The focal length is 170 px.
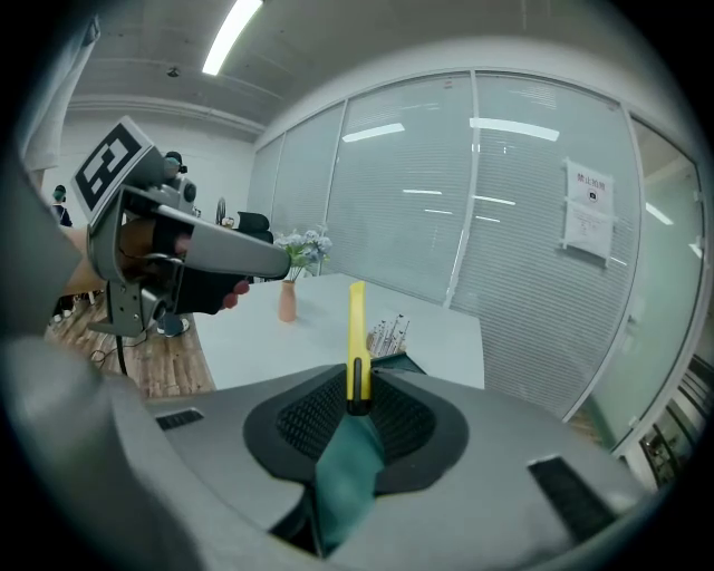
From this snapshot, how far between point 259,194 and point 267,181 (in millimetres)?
307

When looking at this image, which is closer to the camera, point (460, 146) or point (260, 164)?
point (460, 146)

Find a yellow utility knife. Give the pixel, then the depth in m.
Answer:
(355, 344), 0.118 m

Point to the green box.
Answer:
(346, 474)

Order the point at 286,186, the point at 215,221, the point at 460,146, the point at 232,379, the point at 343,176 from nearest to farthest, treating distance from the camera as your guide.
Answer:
the point at 232,379
the point at 460,146
the point at 343,176
the point at 286,186
the point at 215,221

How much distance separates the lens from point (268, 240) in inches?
59.92

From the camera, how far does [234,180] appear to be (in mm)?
2400

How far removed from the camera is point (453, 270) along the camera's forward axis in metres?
0.864

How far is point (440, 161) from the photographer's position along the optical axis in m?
0.814

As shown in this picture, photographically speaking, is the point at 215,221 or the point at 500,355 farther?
the point at 215,221

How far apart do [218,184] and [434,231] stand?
11.425 ft

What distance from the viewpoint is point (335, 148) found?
4.179 ft

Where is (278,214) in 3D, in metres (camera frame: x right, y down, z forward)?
(-0.987, -0.877, 1.956)

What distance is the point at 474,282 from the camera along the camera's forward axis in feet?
2.644

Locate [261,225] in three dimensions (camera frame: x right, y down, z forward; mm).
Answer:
(-876, -535, 1406)

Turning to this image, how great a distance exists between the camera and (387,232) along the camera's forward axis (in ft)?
3.578

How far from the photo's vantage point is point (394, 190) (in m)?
1.020

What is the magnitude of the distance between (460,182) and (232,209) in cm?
342.2

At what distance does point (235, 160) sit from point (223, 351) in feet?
12.029
